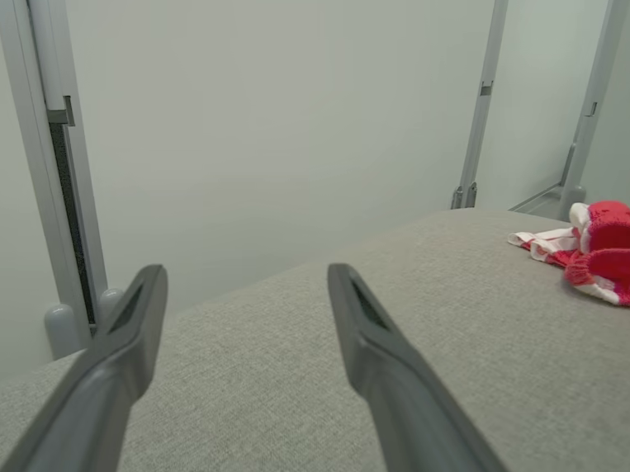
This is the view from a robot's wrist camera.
Measured from the camera, the spot at pixel (318, 182) sits behind the pale wall at (264, 97) by 0.150m.
From where the picture was taken, the grey cushion at (256, 428) is about 0.193m away.
Looking at the spot at pixel (262, 441) and the spot at pixel (125, 375), what sits nearer the lens is the spot at pixel (125, 375).
Weighing the spot at pixel (343, 407) against the spot at pixel (23, 343) for camera distance, the nearer is the spot at pixel (343, 407).
The spot at pixel (22, 349) appears at a camera distance of 0.472m.
